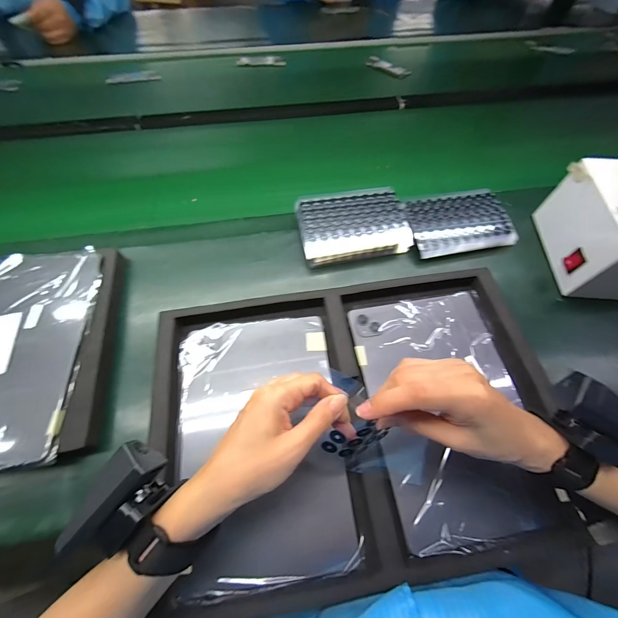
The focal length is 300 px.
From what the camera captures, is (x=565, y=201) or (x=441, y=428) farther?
(x=565, y=201)

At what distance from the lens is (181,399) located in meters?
0.332

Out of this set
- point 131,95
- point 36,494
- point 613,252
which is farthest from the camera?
point 131,95

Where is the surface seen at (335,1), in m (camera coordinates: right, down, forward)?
(0.084, -0.989, 0.952)

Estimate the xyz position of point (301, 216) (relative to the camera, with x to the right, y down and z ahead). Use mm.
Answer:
(-10, -135, 429)

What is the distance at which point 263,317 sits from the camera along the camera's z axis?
15.09 inches

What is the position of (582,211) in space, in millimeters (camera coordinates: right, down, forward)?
(357, -127, 386)

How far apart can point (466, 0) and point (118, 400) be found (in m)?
1.485

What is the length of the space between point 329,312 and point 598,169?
388 mm

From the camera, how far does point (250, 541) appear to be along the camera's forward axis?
28.4 cm

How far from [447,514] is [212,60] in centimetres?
106.1

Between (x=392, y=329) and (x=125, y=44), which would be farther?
(x=125, y=44)

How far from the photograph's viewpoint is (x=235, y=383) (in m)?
0.343

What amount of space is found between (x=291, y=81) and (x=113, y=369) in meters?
0.840

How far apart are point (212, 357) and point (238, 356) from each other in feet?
0.102

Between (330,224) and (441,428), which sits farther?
(330,224)

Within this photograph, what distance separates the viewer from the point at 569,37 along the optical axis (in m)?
0.792

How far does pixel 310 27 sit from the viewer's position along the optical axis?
1013 mm

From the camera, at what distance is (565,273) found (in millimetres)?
410

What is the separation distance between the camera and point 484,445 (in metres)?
0.213

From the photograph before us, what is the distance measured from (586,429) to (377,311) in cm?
21.8

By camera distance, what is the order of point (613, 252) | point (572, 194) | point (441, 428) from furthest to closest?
point (572, 194) → point (613, 252) → point (441, 428)

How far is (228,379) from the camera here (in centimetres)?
34.5
